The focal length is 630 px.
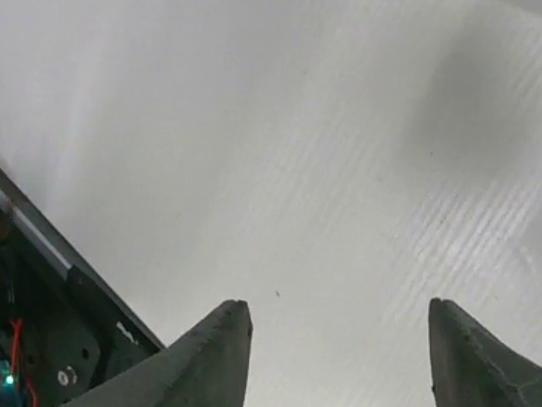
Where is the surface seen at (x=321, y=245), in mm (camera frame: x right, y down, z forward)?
(22, 18, 262)

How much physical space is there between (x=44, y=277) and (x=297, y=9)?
0.712ft

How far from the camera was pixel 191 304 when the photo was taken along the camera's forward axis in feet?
1.032

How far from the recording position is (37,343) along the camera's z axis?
1.254 ft

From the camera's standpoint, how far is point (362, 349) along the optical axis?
253 millimetres

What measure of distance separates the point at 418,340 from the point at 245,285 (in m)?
0.089

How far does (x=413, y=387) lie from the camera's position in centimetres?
23.9

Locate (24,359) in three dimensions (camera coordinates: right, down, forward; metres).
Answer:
(-0.147, 0.095, 0.393)

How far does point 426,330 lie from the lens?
0.767ft

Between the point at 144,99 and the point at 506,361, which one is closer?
the point at 506,361

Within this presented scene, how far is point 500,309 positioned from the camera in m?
0.214

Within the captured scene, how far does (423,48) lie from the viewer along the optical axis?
8.90 inches

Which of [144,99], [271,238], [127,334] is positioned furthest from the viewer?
[127,334]

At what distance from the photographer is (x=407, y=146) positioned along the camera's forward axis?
0.233 m

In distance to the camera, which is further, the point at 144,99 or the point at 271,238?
the point at 144,99

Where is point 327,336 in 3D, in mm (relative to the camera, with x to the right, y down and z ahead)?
(24, 56, 264)

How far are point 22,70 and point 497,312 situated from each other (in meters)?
0.304

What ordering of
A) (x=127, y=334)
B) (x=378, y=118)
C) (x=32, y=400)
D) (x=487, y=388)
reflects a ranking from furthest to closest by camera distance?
(x=32, y=400), (x=127, y=334), (x=378, y=118), (x=487, y=388)

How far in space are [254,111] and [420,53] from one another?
8.2 centimetres

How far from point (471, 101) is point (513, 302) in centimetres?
7.2

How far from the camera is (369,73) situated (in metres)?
0.241

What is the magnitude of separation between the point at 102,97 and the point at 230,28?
94 mm

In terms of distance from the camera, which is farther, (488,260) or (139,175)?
(139,175)
